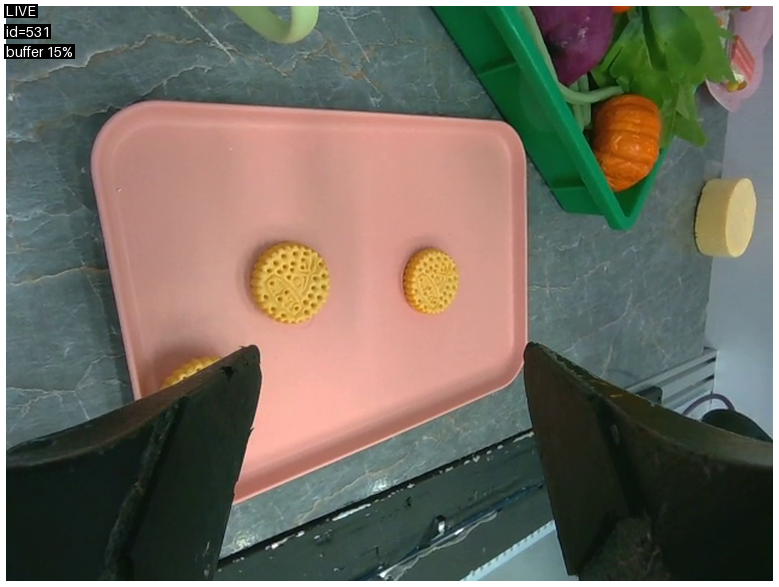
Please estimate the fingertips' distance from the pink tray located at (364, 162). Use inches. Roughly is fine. 7 inches
